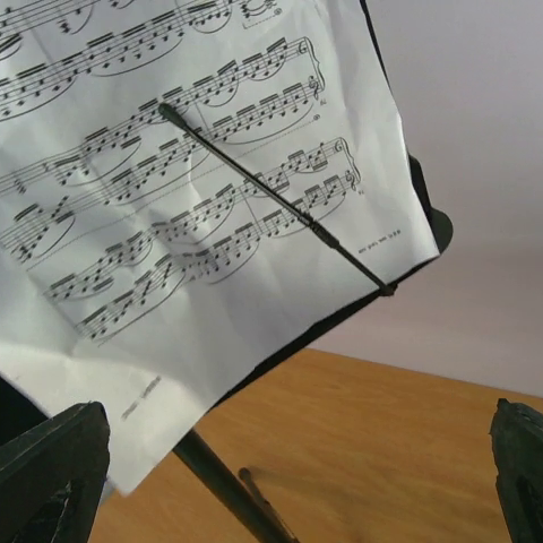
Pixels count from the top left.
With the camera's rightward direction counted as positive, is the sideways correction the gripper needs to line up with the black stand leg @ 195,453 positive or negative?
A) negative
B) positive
A) negative

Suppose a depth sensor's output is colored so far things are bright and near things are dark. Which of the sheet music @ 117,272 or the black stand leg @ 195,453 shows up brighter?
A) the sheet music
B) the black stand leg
B) the black stand leg

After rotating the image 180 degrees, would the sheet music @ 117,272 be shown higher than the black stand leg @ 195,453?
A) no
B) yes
A) no

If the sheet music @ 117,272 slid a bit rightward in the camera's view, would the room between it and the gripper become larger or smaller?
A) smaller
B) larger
A) smaller

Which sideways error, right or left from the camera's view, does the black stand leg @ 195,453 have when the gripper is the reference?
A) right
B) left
B) left

